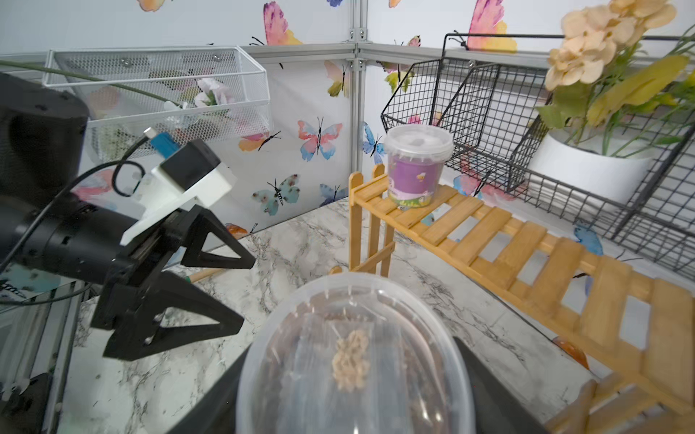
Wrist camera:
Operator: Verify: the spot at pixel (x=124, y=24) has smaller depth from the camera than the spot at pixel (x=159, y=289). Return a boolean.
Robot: False
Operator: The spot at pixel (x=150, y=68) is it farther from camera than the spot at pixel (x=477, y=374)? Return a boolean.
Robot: True
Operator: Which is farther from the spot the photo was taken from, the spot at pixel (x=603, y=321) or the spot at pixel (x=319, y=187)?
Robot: spot at pixel (x=319, y=187)
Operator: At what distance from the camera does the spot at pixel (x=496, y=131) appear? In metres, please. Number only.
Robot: 0.425
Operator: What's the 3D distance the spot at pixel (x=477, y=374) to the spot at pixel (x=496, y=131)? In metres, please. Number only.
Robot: 0.456
